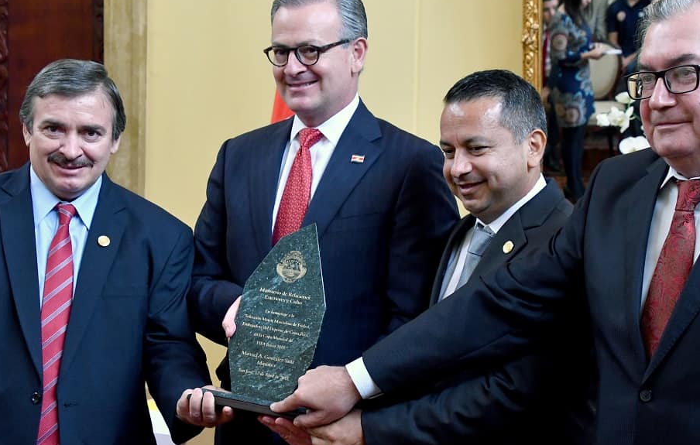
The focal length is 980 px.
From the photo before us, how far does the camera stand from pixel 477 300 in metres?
2.24

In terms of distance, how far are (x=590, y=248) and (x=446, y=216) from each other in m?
0.69

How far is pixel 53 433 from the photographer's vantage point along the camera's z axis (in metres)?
2.40

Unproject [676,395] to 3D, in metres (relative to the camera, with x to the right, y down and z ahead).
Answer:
(0.59, 0.31, 1.75)

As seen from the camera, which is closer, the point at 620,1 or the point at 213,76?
the point at 620,1

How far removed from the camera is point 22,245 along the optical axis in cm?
244

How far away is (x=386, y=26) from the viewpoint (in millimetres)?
4715

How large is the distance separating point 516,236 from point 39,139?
1215 mm

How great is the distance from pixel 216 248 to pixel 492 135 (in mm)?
885

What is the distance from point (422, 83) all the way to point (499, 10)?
49cm

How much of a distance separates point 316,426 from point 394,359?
26 cm

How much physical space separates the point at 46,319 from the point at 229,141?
2.64 ft

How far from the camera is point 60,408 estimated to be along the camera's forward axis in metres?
2.37

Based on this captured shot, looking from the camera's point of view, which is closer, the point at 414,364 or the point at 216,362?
the point at 414,364

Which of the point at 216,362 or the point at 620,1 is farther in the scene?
the point at 216,362

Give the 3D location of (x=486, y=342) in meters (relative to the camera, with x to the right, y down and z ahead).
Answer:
(0.31, 0.27, 2.23)

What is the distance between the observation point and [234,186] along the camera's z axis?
2784mm

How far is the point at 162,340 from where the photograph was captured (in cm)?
255

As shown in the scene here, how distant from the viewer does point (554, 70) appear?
4353 millimetres

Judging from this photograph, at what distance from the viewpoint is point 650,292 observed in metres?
1.87

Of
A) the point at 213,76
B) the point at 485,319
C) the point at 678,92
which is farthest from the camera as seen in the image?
the point at 213,76

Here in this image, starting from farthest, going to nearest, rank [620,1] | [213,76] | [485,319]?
[213,76] > [620,1] > [485,319]

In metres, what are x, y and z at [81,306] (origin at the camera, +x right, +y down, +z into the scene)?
(-0.67, 0.21, 2.43)
